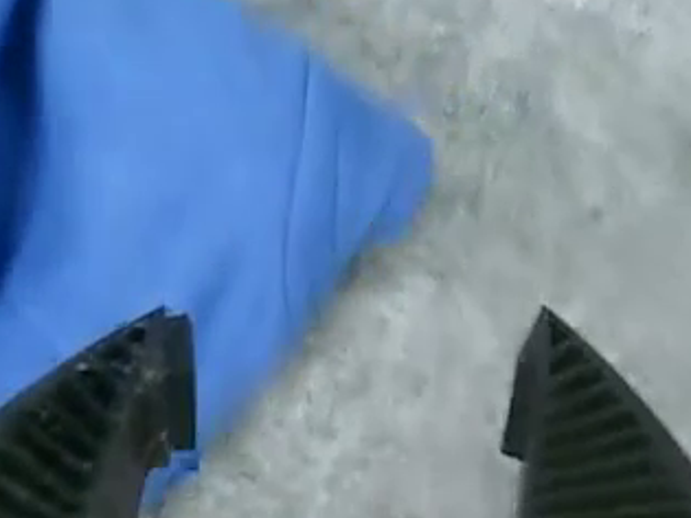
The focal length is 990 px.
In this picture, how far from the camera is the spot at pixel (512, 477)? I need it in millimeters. about 212 millimeters
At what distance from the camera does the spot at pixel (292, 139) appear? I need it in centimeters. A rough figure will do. about 17 centimeters
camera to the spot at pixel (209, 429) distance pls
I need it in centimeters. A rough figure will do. about 20 centimeters
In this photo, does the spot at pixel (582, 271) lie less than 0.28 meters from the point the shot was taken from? yes
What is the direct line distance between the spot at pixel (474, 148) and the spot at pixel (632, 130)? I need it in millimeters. about 29 millimeters
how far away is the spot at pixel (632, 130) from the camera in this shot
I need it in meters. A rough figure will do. about 0.19 meters
